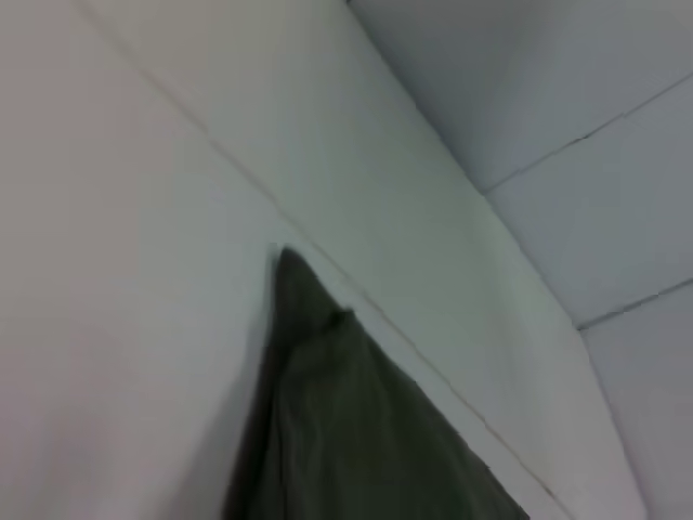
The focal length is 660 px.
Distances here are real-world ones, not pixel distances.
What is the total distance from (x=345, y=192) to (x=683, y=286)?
0.910m

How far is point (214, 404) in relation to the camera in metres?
0.260

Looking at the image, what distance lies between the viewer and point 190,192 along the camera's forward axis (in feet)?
1.056

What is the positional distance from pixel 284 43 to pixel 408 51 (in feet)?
1.292

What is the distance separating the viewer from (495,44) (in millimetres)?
910

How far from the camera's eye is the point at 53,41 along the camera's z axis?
289 mm

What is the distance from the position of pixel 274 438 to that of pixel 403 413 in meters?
0.094

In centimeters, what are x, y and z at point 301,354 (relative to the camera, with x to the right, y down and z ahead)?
(-1.7, 4.2, 30.5)

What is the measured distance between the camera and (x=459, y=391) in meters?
0.518

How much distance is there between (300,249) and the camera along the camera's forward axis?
39.6 centimetres

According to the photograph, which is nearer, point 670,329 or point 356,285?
point 356,285

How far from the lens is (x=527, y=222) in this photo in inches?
43.48

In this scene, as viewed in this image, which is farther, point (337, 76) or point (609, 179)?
point (609, 179)

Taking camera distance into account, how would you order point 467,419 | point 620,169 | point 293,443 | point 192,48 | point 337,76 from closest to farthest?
1. point 293,443
2. point 192,48
3. point 467,419
4. point 337,76
5. point 620,169

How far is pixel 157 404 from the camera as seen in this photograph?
23.4 centimetres

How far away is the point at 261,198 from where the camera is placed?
0.384 meters

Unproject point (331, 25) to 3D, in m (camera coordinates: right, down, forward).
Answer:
(-0.008, -0.266, 0.738)

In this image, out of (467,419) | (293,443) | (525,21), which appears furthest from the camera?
(525,21)

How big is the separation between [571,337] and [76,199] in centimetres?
103.0

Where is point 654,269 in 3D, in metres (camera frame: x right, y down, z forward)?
(0.554, 0.009, 1.169)

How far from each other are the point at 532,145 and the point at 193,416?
2.865ft

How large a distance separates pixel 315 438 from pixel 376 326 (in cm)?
16.2

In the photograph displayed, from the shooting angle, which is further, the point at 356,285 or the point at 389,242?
the point at 389,242
